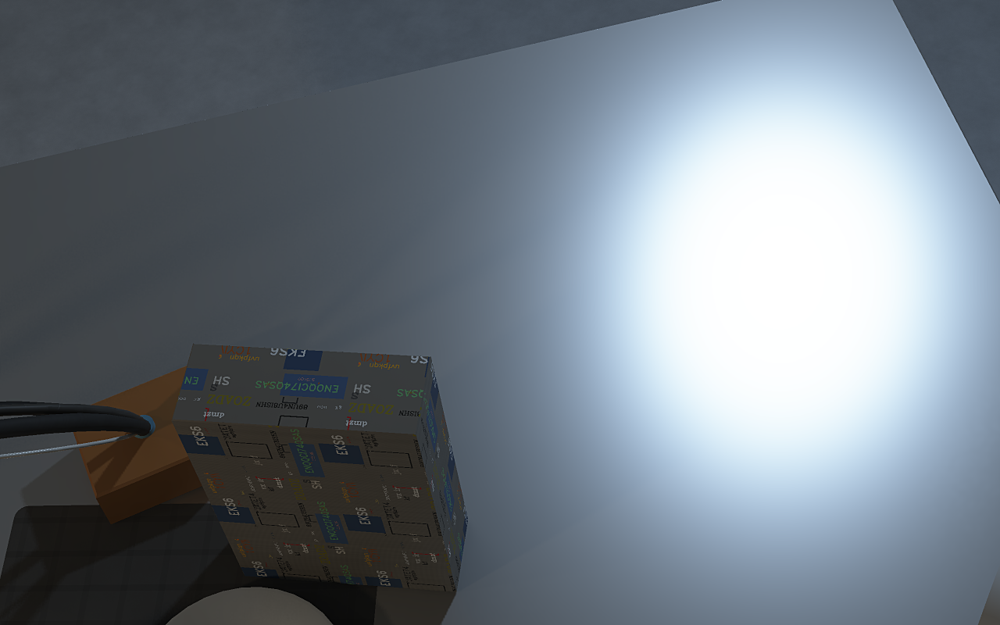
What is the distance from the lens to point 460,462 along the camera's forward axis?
4.420 ft

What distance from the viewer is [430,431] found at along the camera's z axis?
3.754 ft

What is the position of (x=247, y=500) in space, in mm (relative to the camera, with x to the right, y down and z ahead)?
(-178, 132, 1203)

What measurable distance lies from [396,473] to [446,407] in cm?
23.8

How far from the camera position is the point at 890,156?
4.873 ft

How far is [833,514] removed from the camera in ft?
4.23

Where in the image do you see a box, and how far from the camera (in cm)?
[326,464], 114.6 cm

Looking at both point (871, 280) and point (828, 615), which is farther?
point (871, 280)

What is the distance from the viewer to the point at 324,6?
285.0 centimetres

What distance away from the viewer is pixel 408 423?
1104 mm

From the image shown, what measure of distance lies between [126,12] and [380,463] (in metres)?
1.93

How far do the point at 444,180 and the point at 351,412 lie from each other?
1.461 feet

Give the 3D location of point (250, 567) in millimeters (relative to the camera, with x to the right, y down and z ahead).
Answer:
(-188, 193, 1292)

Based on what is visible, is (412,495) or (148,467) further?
(148,467)

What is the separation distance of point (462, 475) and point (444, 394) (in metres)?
0.08

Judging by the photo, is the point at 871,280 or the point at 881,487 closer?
the point at 881,487

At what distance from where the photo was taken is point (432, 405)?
1148 millimetres

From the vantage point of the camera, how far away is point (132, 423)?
1264 mm
